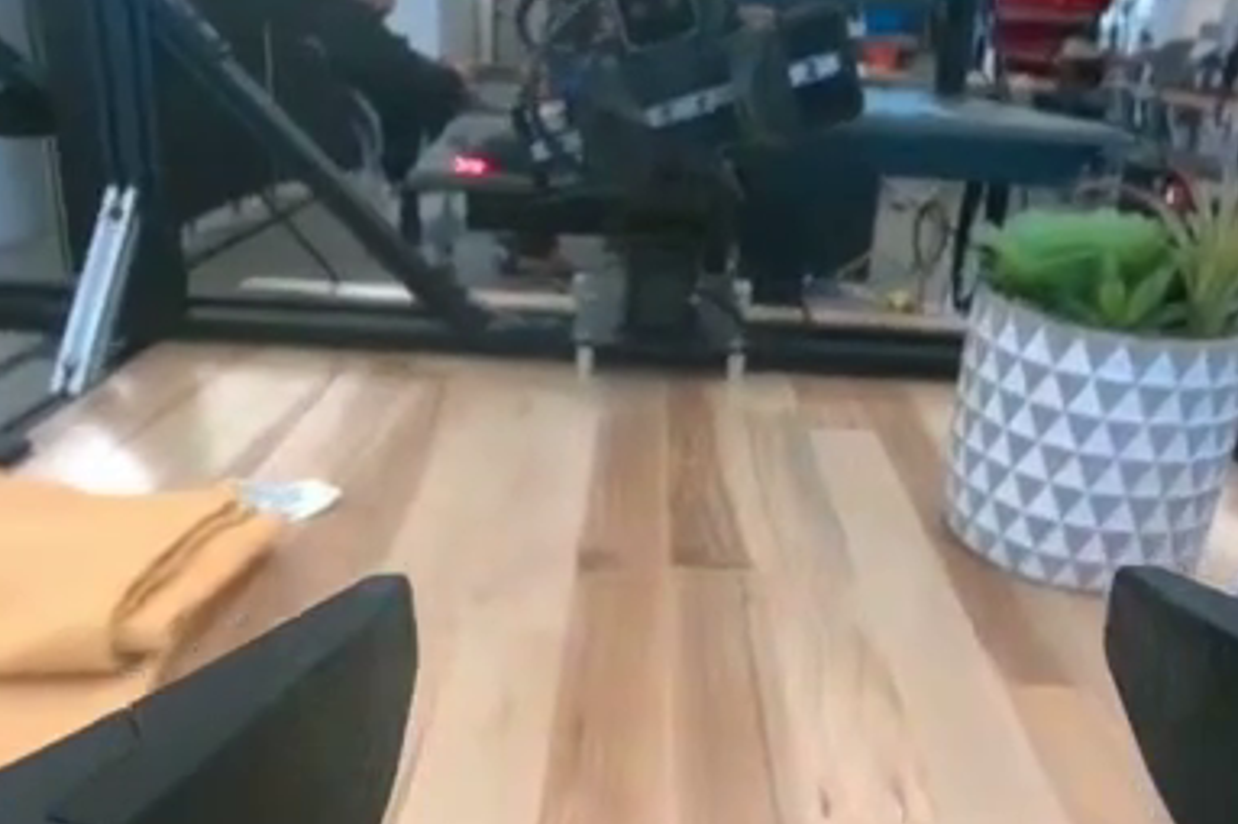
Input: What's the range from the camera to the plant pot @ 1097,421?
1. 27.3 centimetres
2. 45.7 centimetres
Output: 2
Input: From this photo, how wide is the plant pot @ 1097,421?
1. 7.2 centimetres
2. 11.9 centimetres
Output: 2
